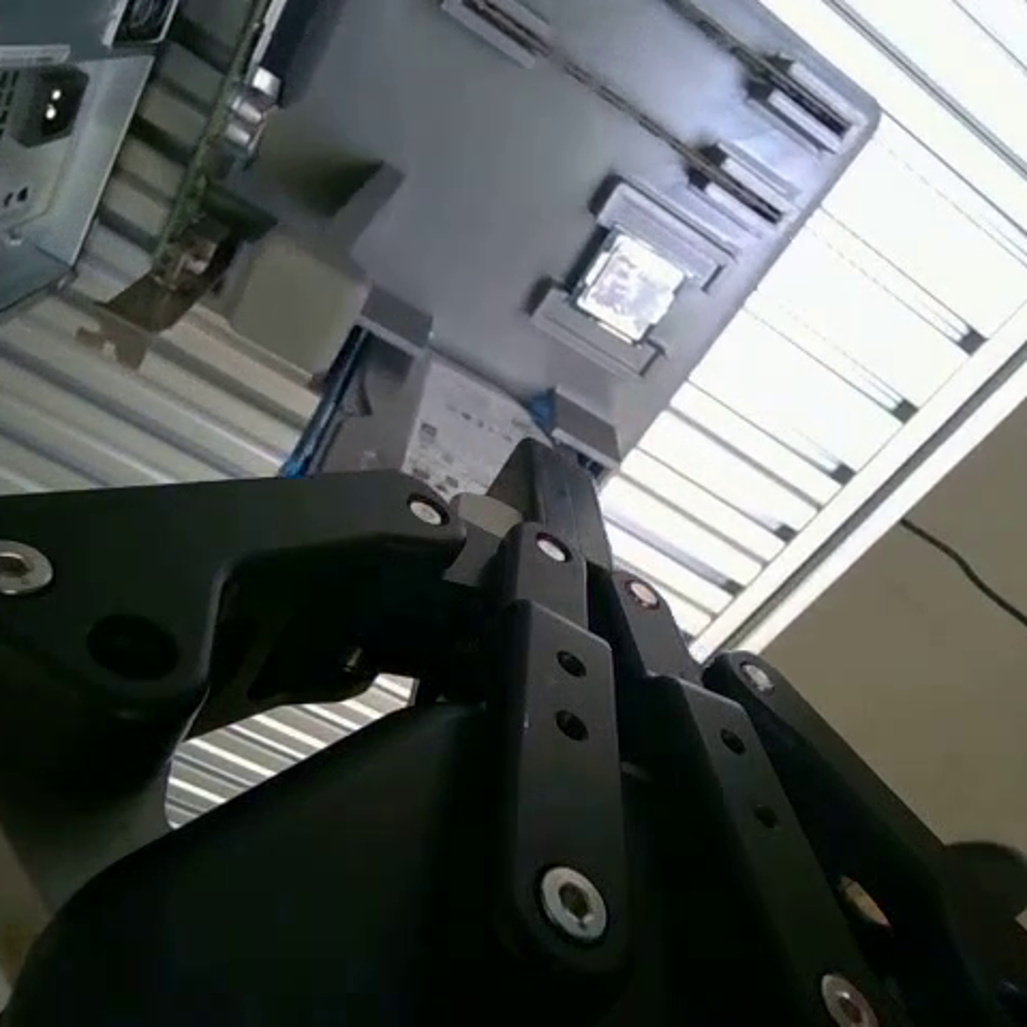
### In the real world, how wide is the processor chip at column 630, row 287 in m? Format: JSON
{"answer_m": 0.036}

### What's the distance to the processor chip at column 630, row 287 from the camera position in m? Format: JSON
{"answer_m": 0.334}

